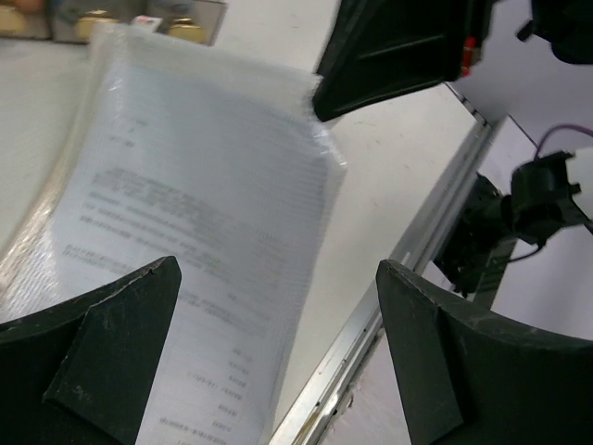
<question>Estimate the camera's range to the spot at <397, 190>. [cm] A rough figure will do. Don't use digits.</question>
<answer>Forty-nine centimetres.</answer>
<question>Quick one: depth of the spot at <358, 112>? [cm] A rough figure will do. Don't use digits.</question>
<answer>Fifty centimetres.</answer>
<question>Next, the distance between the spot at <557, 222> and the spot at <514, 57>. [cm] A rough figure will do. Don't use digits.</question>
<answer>Thirty-five centimetres.</answer>
